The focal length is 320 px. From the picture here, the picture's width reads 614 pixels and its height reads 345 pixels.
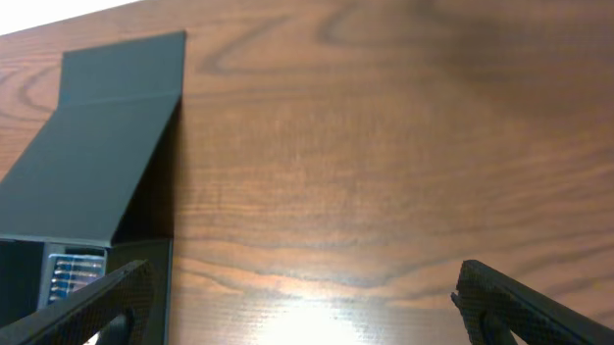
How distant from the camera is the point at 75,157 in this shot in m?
0.350

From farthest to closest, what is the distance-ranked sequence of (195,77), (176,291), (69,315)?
1. (195,77)
2. (176,291)
3. (69,315)

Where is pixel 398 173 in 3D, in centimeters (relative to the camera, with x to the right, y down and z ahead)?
(8.2, 0.1, 28.5)

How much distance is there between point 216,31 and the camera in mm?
359

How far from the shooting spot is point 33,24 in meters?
0.451

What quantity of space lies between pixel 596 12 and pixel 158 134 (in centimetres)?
40.6

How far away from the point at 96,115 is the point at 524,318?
1.480ft

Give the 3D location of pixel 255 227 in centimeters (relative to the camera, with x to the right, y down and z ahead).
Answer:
(-5.2, 5.5, 31.9)

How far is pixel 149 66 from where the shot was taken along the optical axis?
1.250ft

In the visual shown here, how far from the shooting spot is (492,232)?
0.258 metres

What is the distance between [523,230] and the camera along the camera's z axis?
252 millimetres

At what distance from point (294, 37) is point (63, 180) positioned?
11.31 inches

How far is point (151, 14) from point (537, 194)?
45.5 centimetres

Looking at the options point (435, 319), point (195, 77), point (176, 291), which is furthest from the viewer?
point (195, 77)

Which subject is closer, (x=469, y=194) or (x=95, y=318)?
(x=95, y=318)

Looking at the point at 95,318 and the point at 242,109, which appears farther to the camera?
the point at 242,109

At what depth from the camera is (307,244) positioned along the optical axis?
30.2 centimetres

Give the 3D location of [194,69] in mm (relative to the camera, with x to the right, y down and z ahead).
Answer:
(-129, -119, 362)

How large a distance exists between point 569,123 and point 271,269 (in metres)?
0.282

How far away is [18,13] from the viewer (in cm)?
44.4

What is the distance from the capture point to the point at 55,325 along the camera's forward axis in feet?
0.200

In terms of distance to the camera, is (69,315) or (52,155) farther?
(52,155)

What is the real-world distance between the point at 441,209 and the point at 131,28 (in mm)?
418
